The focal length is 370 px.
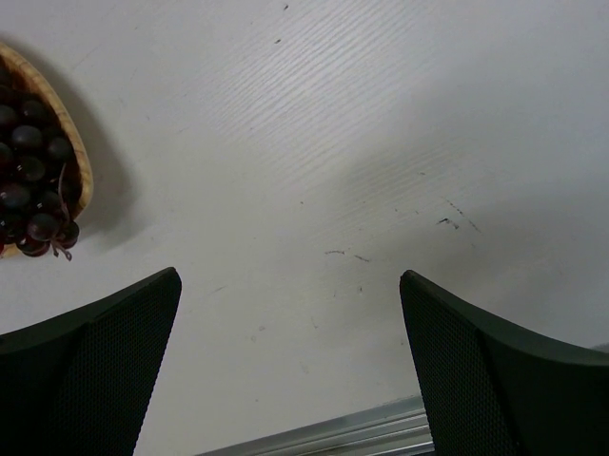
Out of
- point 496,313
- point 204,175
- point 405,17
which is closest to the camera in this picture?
point 405,17

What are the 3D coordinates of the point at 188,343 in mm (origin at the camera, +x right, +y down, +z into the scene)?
(-113, 107, 362)

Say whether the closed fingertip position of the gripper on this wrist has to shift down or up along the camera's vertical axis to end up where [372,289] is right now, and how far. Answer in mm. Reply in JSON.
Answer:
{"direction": "down", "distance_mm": 27}

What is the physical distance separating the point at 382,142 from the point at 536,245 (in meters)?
0.125

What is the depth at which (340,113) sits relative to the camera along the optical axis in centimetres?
26.2

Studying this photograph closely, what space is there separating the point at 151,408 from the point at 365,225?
31.7 centimetres

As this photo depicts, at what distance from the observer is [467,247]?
26.2 centimetres

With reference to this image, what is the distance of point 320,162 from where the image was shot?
0.276m

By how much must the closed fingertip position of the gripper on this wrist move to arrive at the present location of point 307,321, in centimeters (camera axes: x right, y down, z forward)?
(0.9, 5.8, 16.7)

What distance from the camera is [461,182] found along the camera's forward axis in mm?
252

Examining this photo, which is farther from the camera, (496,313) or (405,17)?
(496,313)

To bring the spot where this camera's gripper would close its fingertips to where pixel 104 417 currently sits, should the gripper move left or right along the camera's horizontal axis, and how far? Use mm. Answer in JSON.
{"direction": "left", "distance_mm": 45}

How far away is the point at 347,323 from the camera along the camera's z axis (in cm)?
30.6

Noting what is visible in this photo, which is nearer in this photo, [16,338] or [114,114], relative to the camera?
[16,338]

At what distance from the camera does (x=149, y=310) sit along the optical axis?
4.76 inches

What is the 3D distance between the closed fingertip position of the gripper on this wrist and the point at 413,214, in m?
0.148

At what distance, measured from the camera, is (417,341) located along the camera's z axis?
0.416ft

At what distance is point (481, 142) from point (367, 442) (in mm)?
274

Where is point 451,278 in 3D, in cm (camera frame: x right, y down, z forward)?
(10.7, 3.3, 27.2)

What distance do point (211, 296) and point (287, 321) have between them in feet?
0.243

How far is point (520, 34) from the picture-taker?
22.0 centimetres

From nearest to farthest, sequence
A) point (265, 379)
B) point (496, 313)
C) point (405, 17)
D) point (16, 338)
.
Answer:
point (16, 338) → point (405, 17) → point (496, 313) → point (265, 379)

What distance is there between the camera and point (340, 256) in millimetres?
292

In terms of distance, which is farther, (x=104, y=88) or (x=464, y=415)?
(x=104, y=88)

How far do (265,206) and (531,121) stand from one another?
0.192 metres

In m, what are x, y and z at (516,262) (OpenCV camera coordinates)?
(0.146, 0.020, 0.256)

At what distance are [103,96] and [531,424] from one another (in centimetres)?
35.8
